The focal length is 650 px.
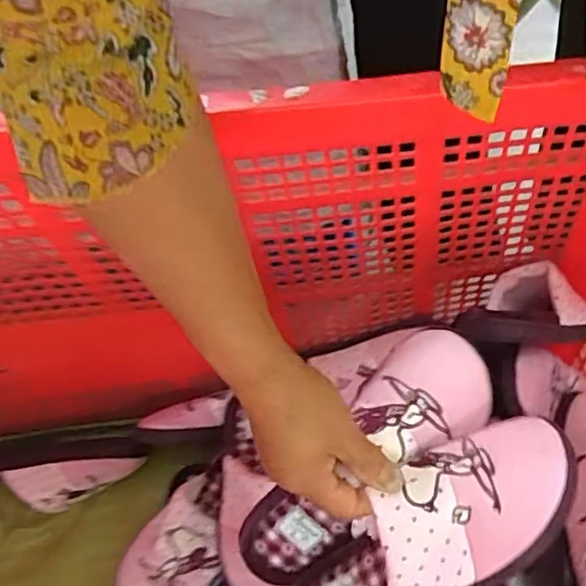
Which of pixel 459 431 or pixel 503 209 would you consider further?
pixel 503 209

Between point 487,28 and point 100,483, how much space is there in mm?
747

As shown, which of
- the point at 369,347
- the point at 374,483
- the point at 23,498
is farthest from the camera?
the point at 23,498

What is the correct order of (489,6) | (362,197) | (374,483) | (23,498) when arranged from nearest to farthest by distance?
(489,6)
(374,483)
(362,197)
(23,498)

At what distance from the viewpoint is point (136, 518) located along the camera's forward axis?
0.862 m

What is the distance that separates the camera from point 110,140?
35.6 centimetres

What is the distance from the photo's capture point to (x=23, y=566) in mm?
847

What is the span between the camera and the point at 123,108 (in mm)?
356

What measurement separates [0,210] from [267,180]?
0.659 feet

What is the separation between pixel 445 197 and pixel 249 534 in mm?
323

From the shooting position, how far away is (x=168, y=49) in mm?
371

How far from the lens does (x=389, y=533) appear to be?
0.413 m

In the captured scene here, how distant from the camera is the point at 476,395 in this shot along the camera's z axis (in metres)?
0.475

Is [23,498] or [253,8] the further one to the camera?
[23,498]

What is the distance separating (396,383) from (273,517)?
151mm

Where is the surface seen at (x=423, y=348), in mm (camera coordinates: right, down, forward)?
(103, 43, 486)

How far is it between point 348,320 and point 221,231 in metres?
0.339

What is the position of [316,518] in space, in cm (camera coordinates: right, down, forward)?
(2.2, 18.1, 50.8)

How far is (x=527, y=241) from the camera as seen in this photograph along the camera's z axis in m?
0.619

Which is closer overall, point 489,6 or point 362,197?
point 489,6

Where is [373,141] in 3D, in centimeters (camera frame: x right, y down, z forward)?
(6.6, -11.1, 50.1)

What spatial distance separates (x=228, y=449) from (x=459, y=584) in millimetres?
380

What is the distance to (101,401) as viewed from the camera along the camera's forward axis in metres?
0.837
